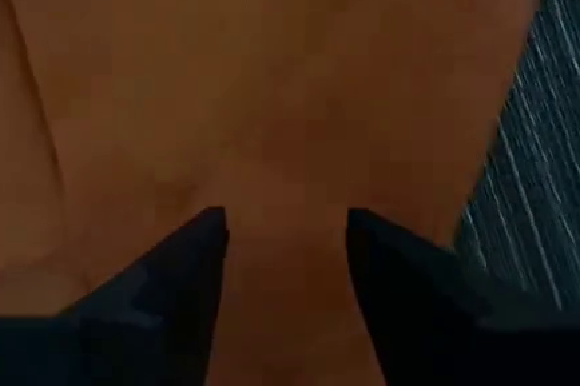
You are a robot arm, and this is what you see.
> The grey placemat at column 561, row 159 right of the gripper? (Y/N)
Y.
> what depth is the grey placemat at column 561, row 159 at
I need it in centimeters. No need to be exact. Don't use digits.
Twelve centimetres.
